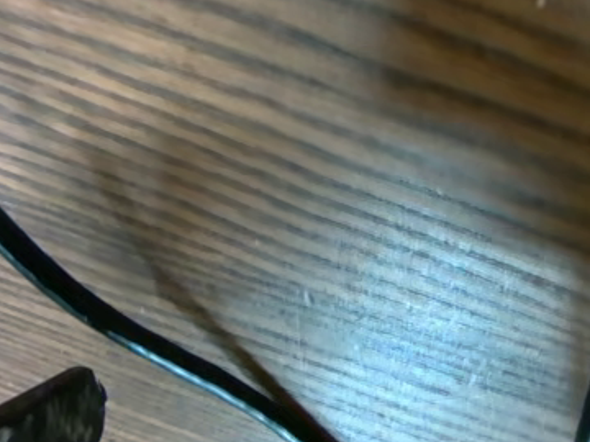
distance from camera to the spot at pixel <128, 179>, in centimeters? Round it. 10cm.
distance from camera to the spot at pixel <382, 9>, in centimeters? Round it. 7cm.
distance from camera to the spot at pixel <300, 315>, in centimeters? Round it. 10cm.
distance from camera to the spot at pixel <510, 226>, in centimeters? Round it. 8cm.
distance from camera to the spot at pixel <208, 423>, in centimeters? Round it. 13cm.
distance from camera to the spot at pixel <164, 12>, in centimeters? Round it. 8cm.
